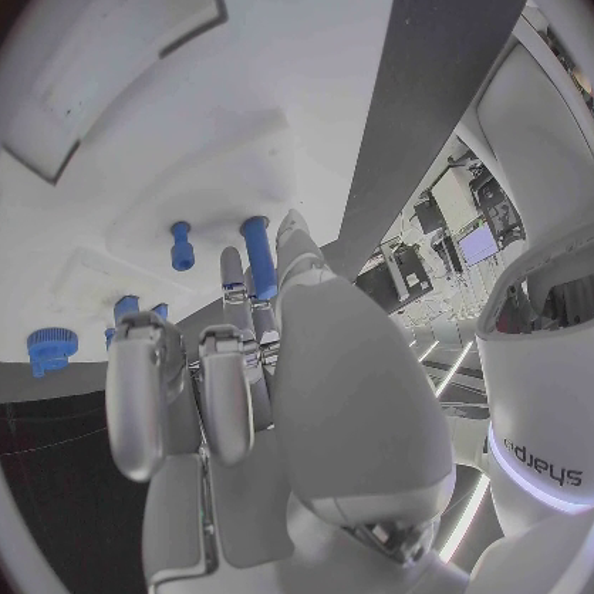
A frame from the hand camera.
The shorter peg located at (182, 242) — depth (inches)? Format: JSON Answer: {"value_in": 3.8}
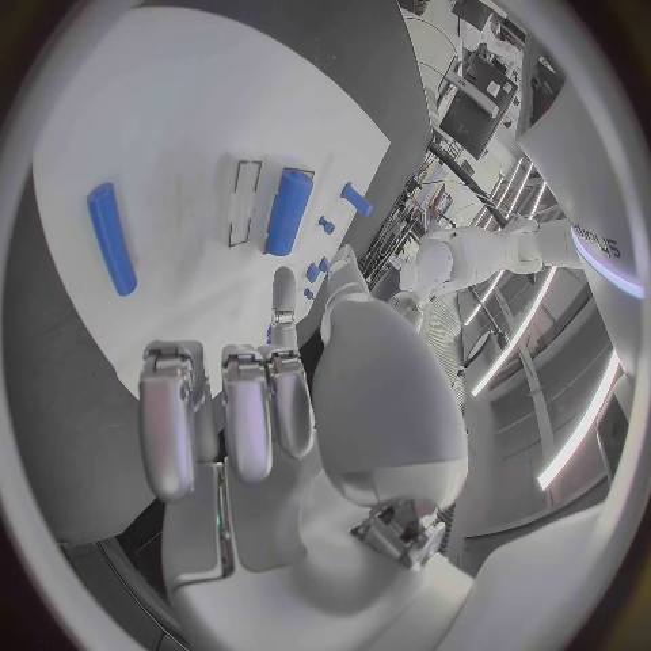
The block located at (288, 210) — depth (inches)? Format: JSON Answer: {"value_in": 5.2}
